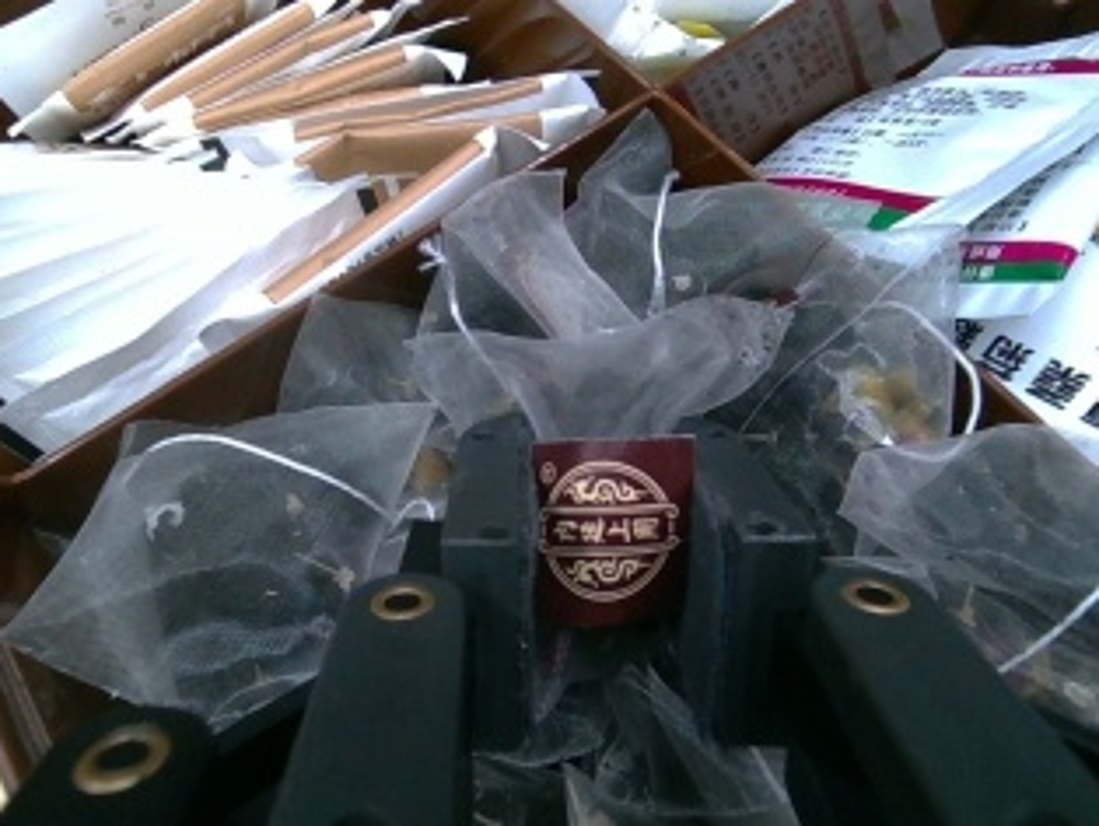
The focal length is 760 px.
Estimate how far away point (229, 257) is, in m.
0.119
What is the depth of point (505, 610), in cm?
6.9
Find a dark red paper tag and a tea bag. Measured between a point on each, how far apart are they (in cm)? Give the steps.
Dark red paper tag: at (614, 481), depth ≈ 8.0 cm
Tea bag: at (180, 610), depth ≈ 10.0 cm
Gap across the image ≈ 5.8 cm
Depth gap = 10.0 − 8.0 = 2.0 cm
Total distance = √(gap across the image² + depth gap²) = √(5.8² + 2.0²) = 6.1 cm
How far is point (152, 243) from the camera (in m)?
0.120
